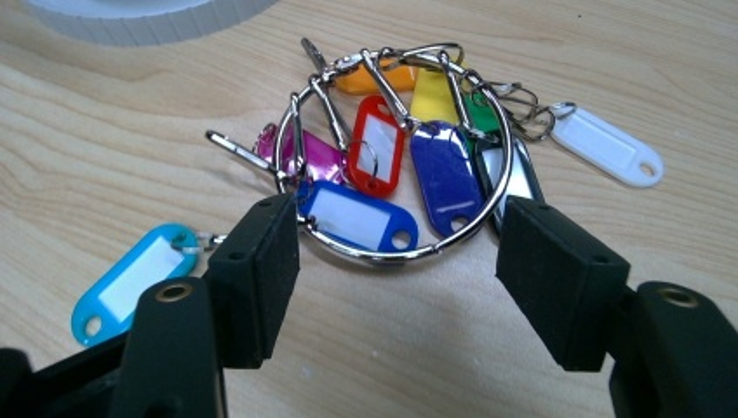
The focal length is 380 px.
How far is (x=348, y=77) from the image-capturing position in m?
0.163

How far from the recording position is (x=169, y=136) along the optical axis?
0.159 m

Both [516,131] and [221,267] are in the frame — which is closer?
[221,267]

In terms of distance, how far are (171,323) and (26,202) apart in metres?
0.136

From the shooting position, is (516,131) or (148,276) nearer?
(148,276)

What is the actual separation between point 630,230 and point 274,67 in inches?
6.48

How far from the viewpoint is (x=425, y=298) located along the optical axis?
13.0 centimetres

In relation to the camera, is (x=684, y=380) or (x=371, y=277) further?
(x=371, y=277)

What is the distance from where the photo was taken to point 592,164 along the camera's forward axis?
153mm

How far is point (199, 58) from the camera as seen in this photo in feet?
0.587

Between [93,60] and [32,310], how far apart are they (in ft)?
0.388

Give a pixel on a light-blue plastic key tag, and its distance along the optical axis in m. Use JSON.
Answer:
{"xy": [131, 284], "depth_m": 0.128}

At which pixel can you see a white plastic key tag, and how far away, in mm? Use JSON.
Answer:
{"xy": [608, 147], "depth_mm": 153}

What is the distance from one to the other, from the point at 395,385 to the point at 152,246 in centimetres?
9.6

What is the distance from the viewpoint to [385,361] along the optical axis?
12.2 centimetres

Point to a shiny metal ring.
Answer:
[500,188]

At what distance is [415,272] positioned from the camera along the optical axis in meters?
0.134

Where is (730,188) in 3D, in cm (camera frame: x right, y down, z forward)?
(14.3, -0.8, 14.8)

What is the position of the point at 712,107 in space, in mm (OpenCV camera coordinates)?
(152, -45, 166)

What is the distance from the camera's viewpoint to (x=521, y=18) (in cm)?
19.1
